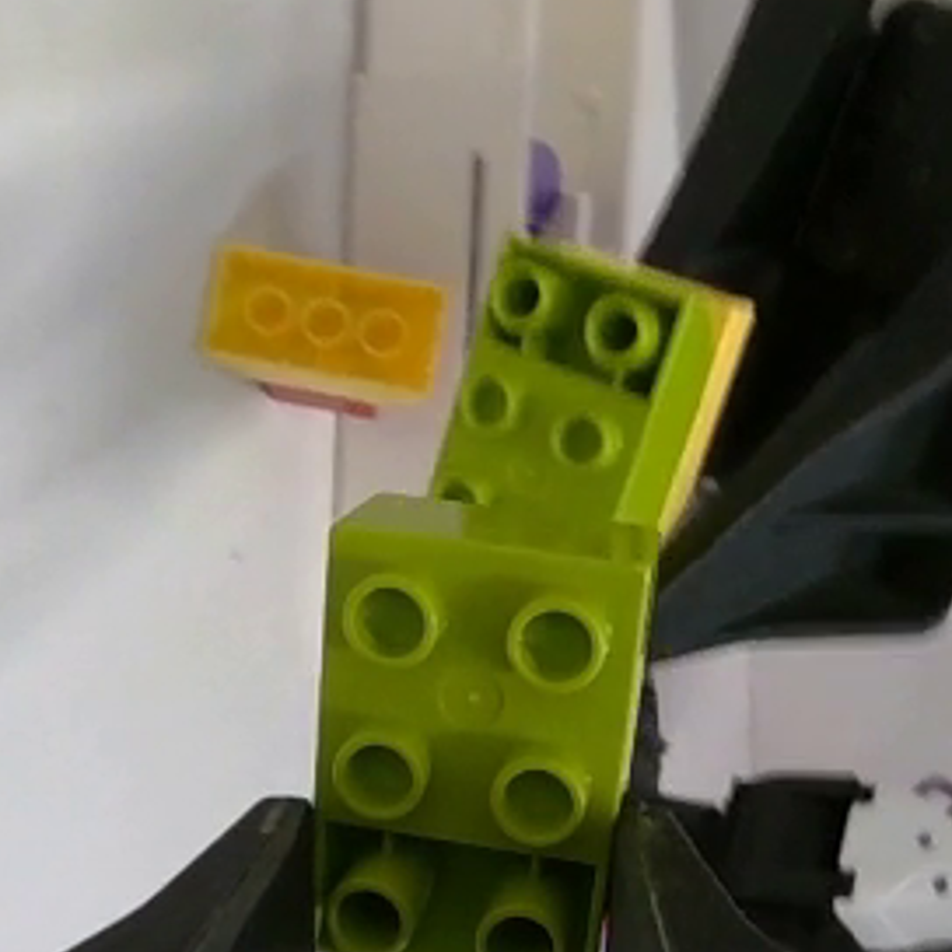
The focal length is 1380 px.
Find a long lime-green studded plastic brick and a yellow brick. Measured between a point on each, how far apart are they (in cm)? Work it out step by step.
Long lime-green studded plastic brick: pixel (484, 635), depth ≈ 13.4 cm
Yellow brick: pixel (337, 330), depth ≈ 37.7 cm
Offset in the image plane ≈ 10.1 cm
Depth offset = 37.7 - 13.4 = 24.3 cm
Total distance = √(offset in the image plane² + depth offset²) = √(10.1² + 24.3²) = 26.3 cm
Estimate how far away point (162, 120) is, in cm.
34.8
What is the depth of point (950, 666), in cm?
90.3
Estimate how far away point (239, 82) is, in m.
0.37
